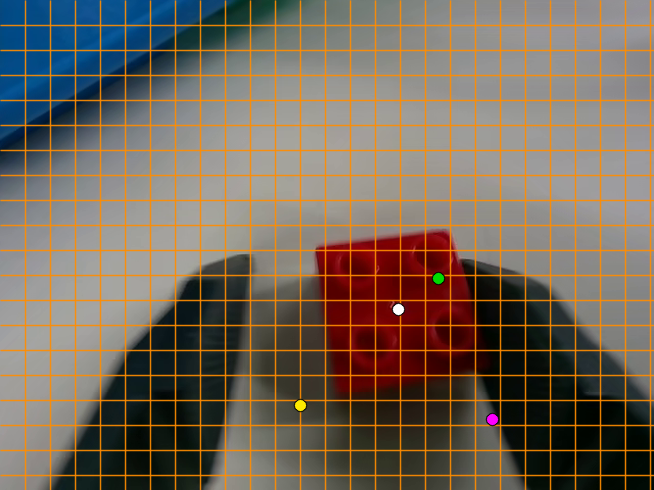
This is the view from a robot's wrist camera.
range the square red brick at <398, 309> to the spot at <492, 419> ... 1.4 inches
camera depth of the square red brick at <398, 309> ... 3.4 inches
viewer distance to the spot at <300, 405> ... 3.7 inches
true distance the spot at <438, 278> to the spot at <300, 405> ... 1.7 inches
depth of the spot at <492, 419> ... 3.6 inches
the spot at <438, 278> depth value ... 3.5 inches
